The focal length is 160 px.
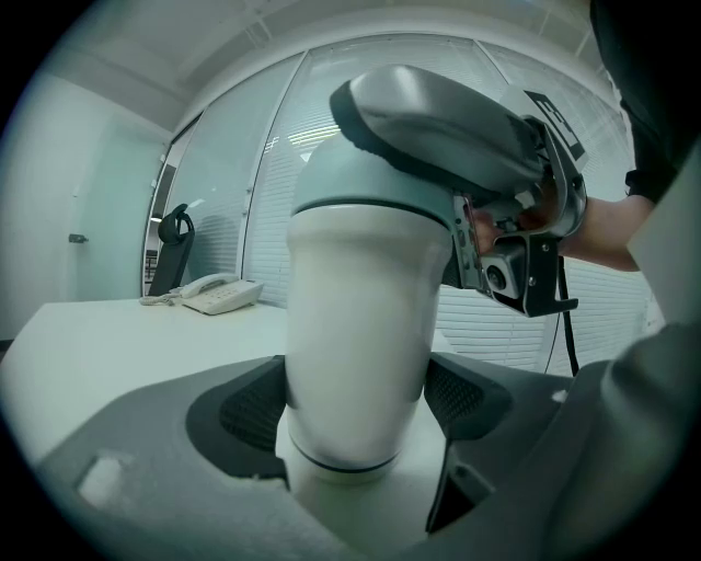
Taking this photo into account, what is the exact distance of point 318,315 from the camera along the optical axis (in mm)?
56

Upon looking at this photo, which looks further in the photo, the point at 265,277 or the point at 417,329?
the point at 265,277

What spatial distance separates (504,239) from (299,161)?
2.142ft

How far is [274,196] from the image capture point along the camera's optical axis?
535mm

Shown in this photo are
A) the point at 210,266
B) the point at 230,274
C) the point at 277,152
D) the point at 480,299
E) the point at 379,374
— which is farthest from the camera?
the point at 210,266

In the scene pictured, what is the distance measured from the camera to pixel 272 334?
11.30 inches

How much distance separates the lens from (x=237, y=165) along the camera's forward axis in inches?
22.88

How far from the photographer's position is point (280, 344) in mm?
256

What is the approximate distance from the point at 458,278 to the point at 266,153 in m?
0.794

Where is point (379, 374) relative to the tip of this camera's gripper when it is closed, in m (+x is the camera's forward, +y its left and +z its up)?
(-0.056, -0.001, 0.018)

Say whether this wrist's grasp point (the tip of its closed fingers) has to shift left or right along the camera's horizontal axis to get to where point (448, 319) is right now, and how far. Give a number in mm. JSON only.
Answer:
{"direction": "right", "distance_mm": 249}

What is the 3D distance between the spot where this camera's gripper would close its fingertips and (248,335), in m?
0.259

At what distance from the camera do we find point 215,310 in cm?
31.5

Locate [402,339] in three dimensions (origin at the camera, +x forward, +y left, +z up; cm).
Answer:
(5.5, -1.7, -2.2)

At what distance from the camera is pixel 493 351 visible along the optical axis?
1.234 feet

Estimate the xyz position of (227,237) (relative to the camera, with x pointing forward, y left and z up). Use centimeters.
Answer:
(58.8, 53.7, 16.6)

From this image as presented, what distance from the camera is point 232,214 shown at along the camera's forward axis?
1.897 ft

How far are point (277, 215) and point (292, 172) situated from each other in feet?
0.549

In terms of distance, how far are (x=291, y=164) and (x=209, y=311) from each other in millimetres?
548

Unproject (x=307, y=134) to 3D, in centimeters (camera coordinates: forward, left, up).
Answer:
(50.9, 18.2, 54.9)

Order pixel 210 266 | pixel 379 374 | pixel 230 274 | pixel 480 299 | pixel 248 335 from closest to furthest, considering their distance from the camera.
pixel 379 374 < pixel 248 335 < pixel 480 299 < pixel 230 274 < pixel 210 266

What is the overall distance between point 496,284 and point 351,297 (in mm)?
101

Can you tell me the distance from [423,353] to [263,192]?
707mm

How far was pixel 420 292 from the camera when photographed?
2.24 inches

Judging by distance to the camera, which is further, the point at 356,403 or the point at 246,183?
the point at 246,183

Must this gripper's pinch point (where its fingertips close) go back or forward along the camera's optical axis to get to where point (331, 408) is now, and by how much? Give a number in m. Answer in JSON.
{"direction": "back", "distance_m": 0.054}

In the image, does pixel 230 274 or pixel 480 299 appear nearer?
pixel 480 299
